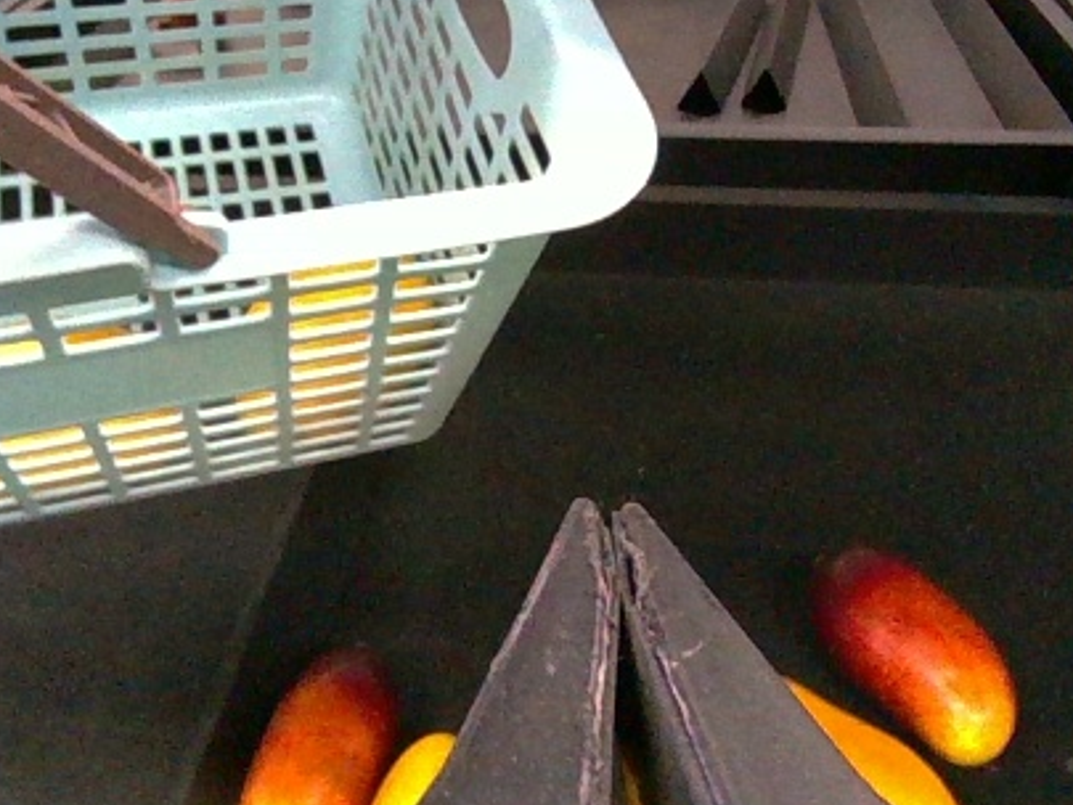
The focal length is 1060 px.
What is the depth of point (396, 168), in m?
0.464
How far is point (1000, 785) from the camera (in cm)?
49.3
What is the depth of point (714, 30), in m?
1.272
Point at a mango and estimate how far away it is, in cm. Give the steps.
Position in the image: (894, 628)
Endpoints: (822, 567), (1011, 737)
Size in pixels = √((1011 - 822)² + (737 - 567)²) = 254 px
Real size ≈ 11.5 cm
Distance = focal length · real size / size in pixels = 1060 · 11.5 / 254 = 48.0 cm
